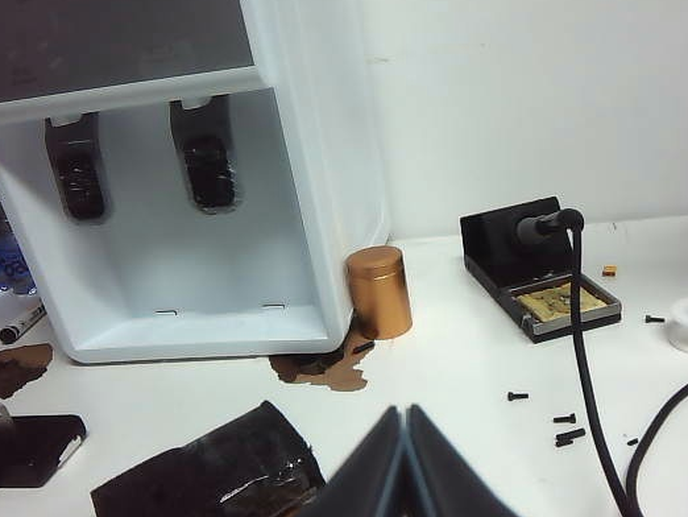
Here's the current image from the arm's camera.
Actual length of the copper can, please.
It measures roughly 73 mm.
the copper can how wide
Around 43 mm across.
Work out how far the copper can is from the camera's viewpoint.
Its depth is about 449 mm.
